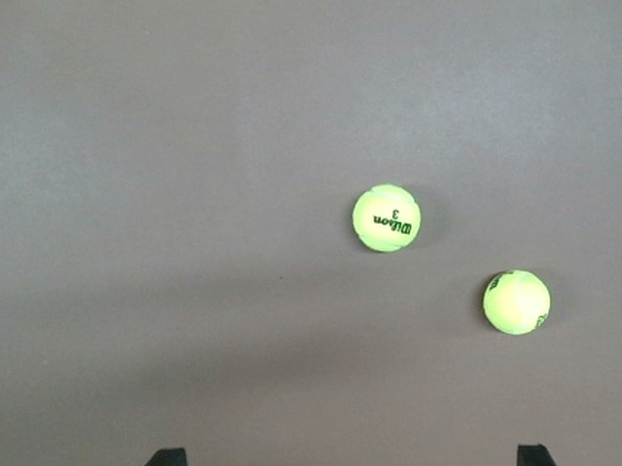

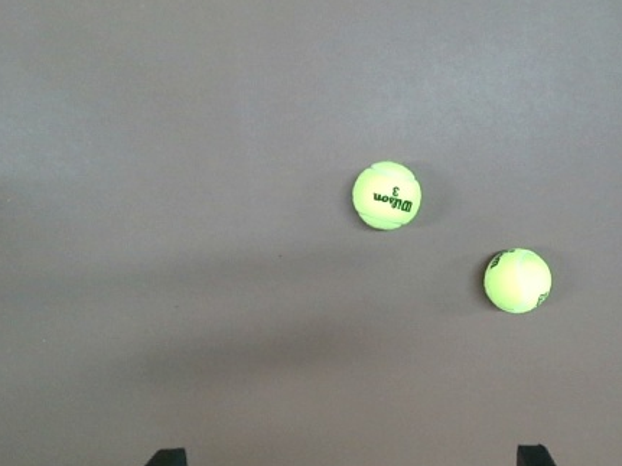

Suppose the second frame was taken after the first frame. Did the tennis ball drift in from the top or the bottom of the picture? the bottom
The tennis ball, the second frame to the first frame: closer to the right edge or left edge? right edge
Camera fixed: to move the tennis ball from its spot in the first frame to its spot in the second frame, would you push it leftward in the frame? yes
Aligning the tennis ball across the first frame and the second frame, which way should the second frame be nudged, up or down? down
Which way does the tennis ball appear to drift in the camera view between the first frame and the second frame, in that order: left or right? left
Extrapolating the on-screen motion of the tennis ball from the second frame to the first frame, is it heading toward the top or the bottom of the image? the bottom
